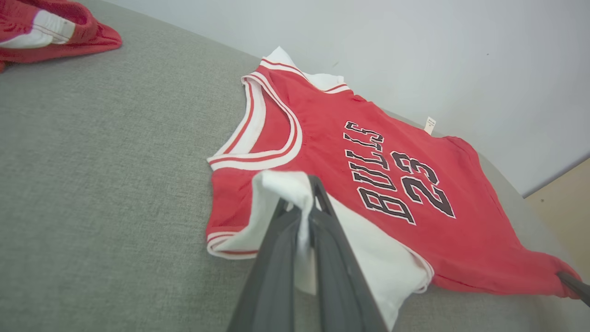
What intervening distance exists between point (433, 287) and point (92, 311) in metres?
0.25

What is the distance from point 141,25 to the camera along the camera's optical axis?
29.2 cm

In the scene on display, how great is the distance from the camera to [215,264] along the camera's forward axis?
0.14 meters

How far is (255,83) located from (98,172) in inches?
7.72

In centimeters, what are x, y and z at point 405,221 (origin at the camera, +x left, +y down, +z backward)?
(-11.6, 4.8, -23.0)

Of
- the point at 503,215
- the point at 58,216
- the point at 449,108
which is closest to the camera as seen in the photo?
the point at 58,216

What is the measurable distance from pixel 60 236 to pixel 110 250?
27mm

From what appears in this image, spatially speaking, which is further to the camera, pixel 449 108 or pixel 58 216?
pixel 449 108

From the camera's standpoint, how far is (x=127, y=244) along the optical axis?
12.8 centimetres

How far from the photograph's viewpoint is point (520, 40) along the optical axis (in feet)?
1.86

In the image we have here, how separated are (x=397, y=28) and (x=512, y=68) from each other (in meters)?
0.41

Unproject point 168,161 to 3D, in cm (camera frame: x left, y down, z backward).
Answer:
(9.6, -1.1, -16.8)

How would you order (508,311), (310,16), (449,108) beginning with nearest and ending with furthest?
(508,311) < (310,16) < (449,108)

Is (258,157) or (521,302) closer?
(258,157)

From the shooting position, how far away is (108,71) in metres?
0.20

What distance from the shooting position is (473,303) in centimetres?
21.2

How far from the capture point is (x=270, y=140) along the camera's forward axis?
8.67 inches

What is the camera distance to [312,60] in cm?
56.3

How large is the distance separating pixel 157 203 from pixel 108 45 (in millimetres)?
202

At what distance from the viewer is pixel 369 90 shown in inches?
24.87

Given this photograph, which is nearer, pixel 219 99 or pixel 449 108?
pixel 219 99

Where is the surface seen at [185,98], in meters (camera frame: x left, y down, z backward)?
(0.107, -0.075, -0.215)

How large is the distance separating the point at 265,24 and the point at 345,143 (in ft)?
1.31
